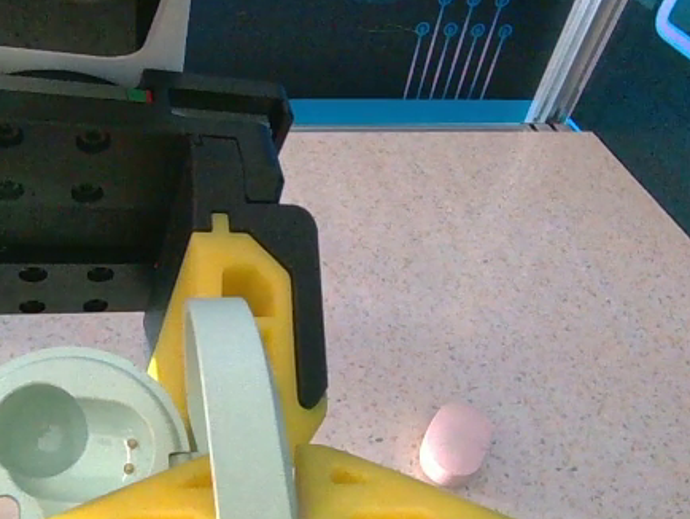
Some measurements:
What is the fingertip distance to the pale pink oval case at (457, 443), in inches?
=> 14.6
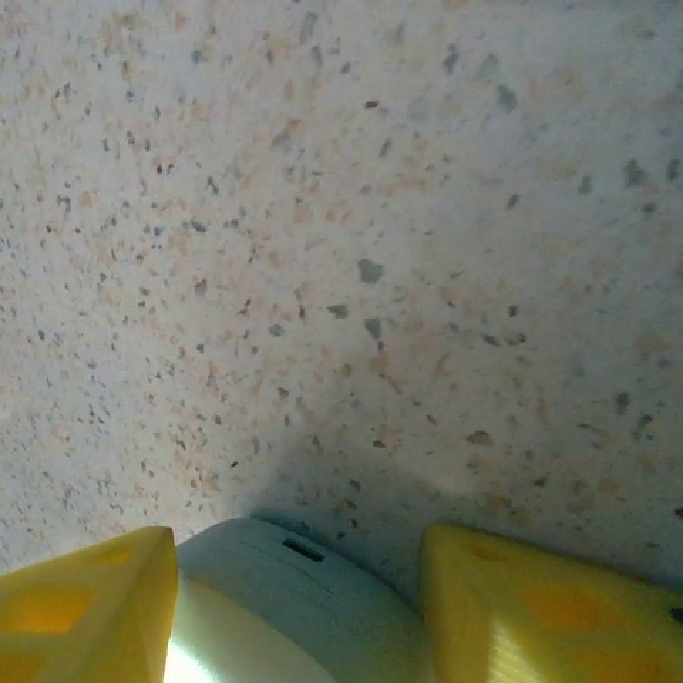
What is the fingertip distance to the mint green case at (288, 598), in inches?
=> 0.3
